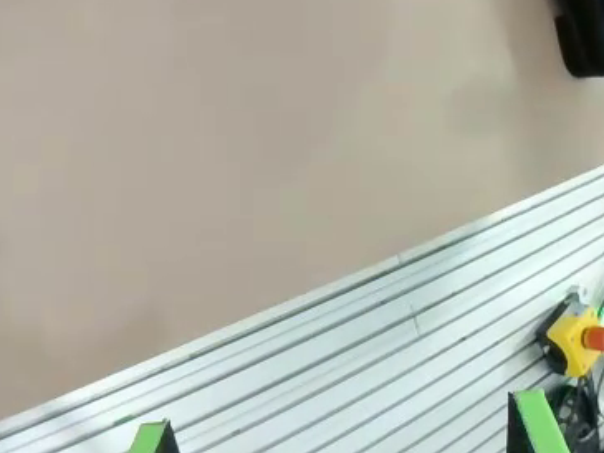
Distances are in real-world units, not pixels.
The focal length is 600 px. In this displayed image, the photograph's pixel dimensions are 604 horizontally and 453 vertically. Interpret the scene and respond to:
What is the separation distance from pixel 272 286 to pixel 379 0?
0.27 m

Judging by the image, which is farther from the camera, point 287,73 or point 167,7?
point 287,73

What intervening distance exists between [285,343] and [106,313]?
10.06 inches

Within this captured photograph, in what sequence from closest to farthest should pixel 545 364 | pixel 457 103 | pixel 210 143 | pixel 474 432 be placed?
pixel 210 143
pixel 457 103
pixel 474 432
pixel 545 364

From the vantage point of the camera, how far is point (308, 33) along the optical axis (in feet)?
1.53

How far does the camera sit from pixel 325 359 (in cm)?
62.9

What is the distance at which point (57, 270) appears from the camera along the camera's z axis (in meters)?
0.37

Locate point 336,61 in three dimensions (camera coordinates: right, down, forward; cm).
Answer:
(2.7, -13.5, 47.8)

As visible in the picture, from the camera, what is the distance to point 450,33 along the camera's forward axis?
541 mm

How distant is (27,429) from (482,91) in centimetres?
53.4

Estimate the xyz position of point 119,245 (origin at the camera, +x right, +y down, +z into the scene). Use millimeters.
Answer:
(-123, 12, 394)

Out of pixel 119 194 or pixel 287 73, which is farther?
pixel 287 73

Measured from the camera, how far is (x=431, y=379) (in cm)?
69.8

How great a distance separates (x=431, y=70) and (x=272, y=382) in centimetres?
34.5

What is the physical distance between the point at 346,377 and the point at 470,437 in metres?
0.22

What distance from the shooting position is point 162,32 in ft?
1.34

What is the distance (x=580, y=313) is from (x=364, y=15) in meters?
0.55

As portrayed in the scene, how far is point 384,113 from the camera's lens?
501mm

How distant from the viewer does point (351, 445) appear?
64.2 centimetres

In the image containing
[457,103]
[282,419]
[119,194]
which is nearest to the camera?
[119,194]

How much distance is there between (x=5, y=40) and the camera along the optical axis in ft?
1.17

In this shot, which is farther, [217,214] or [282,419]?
[282,419]

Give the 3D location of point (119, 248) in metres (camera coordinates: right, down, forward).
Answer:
(-0.123, 0.014, 0.394)
